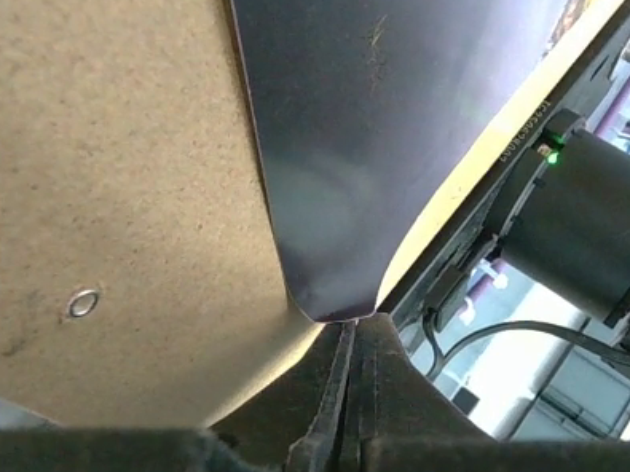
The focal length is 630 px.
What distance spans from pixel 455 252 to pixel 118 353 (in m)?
0.159

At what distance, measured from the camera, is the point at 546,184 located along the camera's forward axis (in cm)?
22.7

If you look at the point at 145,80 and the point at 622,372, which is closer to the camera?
the point at 145,80

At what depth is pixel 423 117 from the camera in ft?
0.447

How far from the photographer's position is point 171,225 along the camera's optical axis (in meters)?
0.084

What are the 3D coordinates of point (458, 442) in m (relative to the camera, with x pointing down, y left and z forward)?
(0.011, -0.008, 0.032)

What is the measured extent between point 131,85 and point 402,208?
104 millimetres

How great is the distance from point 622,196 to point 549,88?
0.158 ft

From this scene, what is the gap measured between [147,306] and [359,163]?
0.051m

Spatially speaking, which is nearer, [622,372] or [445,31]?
[445,31]

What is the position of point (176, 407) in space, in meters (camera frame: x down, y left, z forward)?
(0.031, 0.025, 0.117)

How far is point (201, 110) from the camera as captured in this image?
7.6cm

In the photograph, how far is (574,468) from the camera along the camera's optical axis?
31mm

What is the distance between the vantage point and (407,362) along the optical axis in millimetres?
105

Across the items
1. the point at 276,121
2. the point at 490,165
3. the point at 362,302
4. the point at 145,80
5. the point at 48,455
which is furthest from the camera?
the point at 490,165

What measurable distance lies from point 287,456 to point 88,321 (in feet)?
0.106

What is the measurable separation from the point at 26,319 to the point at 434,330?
194 millimetres

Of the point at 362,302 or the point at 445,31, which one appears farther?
the point at 362,302

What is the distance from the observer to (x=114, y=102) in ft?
0.212

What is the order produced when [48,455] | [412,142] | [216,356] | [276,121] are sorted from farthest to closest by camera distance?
[412,142] > [216,356] > [276,121] > [48,455]

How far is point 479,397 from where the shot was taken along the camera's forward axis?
68.4 centimetres

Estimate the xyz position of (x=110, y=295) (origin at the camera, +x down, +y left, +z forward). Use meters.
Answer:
(0.008, 0.026, 0.082)

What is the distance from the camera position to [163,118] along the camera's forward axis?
0.071 meters
